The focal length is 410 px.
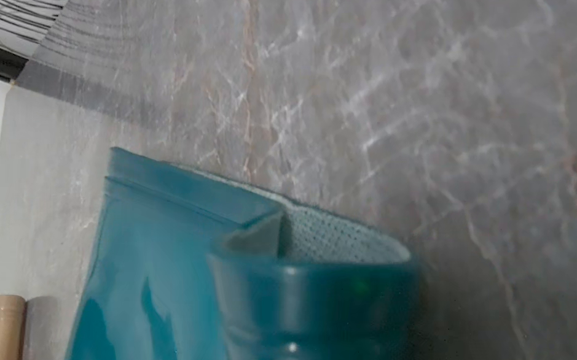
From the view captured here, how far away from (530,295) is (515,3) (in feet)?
0.18

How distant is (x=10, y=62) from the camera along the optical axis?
587 millimetres

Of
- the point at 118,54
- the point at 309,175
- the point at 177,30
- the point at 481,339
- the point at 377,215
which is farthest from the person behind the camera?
the point at 118,54

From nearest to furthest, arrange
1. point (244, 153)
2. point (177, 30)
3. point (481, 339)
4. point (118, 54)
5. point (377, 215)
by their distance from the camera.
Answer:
point (481, 339)
point (377, 215)
point (244, 153)
point (177, 30)
point (118, 54)

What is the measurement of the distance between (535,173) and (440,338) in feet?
0.12

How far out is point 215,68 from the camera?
17.4 cm

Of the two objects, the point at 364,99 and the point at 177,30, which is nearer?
the point at 364,99

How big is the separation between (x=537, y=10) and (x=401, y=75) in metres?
0.03

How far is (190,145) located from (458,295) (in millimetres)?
127

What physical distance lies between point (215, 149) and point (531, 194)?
4.44 inches

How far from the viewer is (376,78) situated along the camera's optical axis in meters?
0.11

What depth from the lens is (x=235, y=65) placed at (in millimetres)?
164

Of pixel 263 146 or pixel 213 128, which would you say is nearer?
pixel 263 146

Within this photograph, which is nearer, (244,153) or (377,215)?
(377,215)

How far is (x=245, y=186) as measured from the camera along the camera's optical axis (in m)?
0.14

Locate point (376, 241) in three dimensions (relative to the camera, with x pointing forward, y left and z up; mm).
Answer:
(99, -22, -15)

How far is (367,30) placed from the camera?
11.7 cm

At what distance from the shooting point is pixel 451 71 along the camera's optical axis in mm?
95

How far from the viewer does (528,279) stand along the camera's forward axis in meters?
0.07

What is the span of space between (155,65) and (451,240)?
0.590 ft

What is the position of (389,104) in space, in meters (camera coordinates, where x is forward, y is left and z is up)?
(0.106, -0.026, 0.017)

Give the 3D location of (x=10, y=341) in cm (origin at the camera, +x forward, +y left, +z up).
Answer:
(30.8, 20.9, -11.6)

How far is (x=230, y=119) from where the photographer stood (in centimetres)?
15.8
